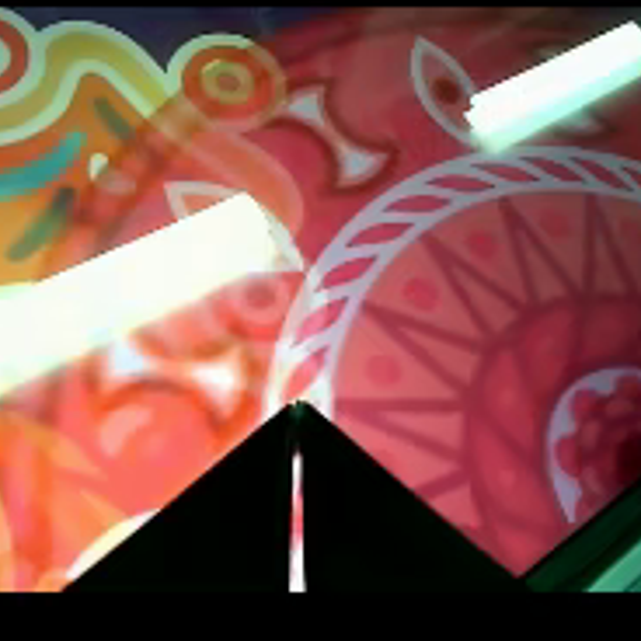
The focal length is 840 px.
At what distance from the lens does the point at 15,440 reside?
43.5cm

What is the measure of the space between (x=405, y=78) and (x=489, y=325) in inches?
7.71

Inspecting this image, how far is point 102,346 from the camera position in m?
0.469

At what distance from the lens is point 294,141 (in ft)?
1.842

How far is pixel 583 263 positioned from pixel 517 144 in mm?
100

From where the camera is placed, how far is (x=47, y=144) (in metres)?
0.508

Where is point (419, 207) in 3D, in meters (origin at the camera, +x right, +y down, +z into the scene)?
(0.067, -0.077, 0.569)

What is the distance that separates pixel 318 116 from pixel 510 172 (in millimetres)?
143

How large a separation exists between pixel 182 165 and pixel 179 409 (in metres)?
0.162

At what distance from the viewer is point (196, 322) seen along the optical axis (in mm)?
490

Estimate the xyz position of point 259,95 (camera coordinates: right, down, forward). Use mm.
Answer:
(-41, -153, 568)

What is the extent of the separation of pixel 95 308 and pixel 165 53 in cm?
19.4

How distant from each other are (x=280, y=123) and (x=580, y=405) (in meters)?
0.270

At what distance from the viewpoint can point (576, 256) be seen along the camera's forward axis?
59.0cm

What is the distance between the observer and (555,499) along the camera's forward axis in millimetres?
521

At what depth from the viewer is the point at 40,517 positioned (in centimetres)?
42.4

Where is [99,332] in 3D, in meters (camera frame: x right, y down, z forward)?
(-0.126, 0.007, 0.471)

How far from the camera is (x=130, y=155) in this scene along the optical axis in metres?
0.522
